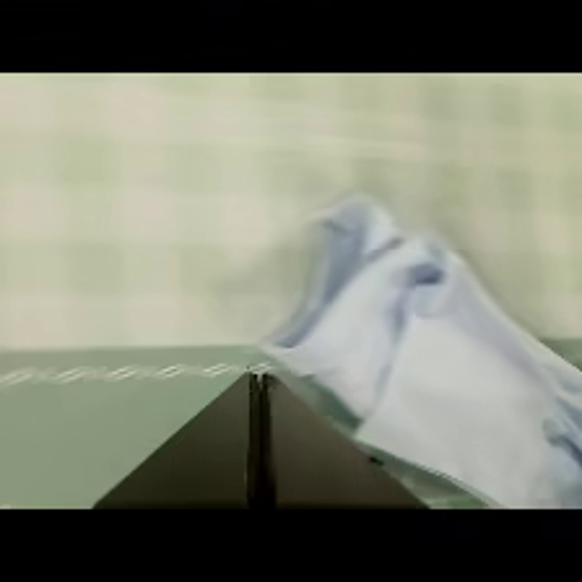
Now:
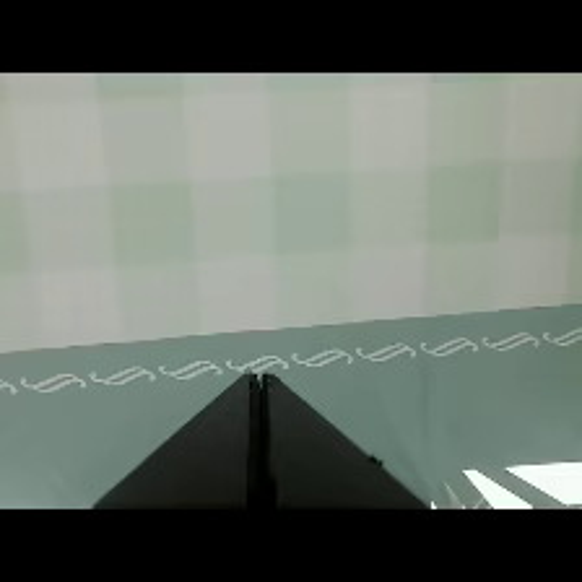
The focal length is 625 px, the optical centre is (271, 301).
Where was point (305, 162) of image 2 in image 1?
[182, 237]
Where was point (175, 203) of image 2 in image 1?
[93, 259]
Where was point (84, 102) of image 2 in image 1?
[34, 188]
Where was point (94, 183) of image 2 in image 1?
[36, 241]
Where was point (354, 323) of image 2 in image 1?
[217, 350]
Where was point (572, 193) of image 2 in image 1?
[351, 268]
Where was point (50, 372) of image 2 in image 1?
out of view
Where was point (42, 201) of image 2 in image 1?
out of view
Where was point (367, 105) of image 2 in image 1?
[221, 205]
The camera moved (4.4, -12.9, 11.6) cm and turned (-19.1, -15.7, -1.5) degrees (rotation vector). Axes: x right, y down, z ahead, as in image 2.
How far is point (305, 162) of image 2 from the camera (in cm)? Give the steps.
In image 1: (182, 237)
Lens distortion: small
With the camera's turn undone = (182, 237) rotated by (19.1, 15.7, 1.5) degrees = (361, 9)
Disparity in y = 9 − 162 = -153 px
Pixels from centre = 9 − 301 = -292 px
Depth = (focal length × move down − pixels from centre × move ahead) / disparity = (625 × (-12.9) − (-292) × 11.6) / (-153) = (-8062.5 − (-3387.2)) / (-153) = -4675.3 / (-153) = 30.6 cm
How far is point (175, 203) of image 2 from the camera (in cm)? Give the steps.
In image 1: (93, 259)
Lens distortion: small
With the camera's turn undone = (93, 259) rotated by (19.1, 15.7, 1.5) degrees = (267, 39)
Disparity in y = 39 − 203 = -164 px
Pixels from centre = 39 − 301 = -262 px
Depth = (focal length × move down − pixels from centre × move ahead) / disparity = (625 × (-12.9) − (-262) × 11.6) / (-164) = (-8062.5 − (-3039.2)) / (-164) = -5023.3 / (-164) = 30.6 cm
